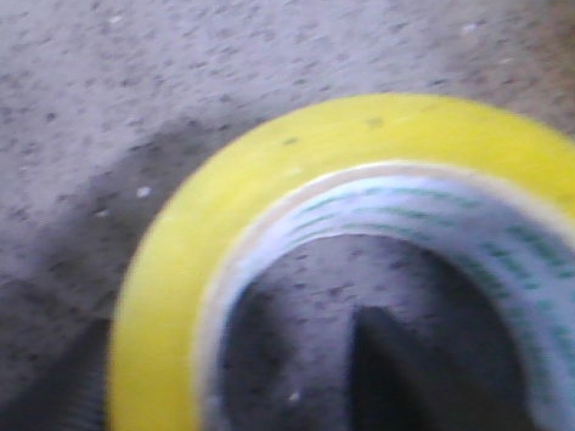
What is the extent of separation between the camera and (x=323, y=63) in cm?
17.5

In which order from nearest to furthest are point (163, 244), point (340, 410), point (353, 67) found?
point (163, 244) → point (340, 410) → point (353, 67)

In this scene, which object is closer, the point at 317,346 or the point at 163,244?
the point at 163,244

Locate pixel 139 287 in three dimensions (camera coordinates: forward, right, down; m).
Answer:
(0.098, -0.025, 0.012)

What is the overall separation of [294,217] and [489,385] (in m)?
0.077

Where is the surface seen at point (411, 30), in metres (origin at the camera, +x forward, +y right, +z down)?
(0.179, 0.037, -0.055)

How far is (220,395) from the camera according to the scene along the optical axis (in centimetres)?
14.8

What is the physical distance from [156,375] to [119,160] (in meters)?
0.085

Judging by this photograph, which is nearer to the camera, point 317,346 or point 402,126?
point 402,126

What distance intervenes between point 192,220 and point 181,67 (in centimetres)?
8.3

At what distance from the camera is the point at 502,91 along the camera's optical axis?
0.176m

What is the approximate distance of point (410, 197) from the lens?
12.3 centimetres

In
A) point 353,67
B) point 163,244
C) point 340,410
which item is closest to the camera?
point 163,244

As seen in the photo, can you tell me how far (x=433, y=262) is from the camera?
161 mm

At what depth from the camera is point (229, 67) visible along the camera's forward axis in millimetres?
173

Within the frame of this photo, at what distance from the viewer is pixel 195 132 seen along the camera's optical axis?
0.547ft

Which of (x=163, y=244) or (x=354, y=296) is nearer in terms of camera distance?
(x=163, y=244)

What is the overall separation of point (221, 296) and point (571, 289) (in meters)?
0.073

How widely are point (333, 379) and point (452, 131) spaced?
7.3 cm

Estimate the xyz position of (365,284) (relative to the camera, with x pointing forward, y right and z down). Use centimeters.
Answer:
(15.9, 2.0, 1.8)

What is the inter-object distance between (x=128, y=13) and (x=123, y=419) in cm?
12.6

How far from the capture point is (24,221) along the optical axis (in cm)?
15.7

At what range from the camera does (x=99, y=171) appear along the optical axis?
162 millimetres
